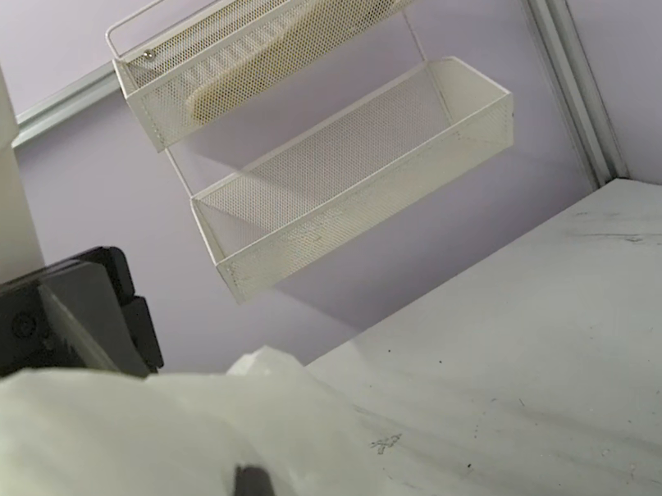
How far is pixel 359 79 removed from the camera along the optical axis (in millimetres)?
659

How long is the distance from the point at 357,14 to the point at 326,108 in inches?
5.85

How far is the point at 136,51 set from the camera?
573 millimetres

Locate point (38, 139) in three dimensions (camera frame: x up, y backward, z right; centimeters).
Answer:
(11.6, -58.2, -34.0)

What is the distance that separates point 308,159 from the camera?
25.53 inches

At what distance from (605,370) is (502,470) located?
0.116m

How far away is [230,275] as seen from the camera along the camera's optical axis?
534mm

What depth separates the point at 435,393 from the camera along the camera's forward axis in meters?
0.556

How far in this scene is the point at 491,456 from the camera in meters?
0.467

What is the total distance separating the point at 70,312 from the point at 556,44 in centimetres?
70.8

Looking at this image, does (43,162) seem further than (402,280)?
No

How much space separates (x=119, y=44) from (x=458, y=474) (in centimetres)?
51.4

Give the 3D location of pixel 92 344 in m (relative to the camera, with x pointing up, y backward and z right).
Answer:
(-0.024, -0.138, -0.063)

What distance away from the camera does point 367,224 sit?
0.575 meters

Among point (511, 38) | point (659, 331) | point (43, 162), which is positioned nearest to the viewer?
point (659, 331)

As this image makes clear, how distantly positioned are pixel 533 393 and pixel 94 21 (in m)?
0.554

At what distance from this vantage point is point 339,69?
0.649 meters

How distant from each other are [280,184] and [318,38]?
18.0cm

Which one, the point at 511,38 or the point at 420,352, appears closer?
the point at 420,352

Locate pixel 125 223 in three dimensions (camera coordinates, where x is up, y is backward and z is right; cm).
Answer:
(2.8, -63.3, -25.0)

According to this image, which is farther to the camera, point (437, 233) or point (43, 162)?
point (437, 233)

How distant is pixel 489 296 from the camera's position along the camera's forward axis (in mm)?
649

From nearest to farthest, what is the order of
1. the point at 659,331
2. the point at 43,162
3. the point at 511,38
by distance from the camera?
1. the point at 659,331
2. the point at 43,162
3. the point at 511,38
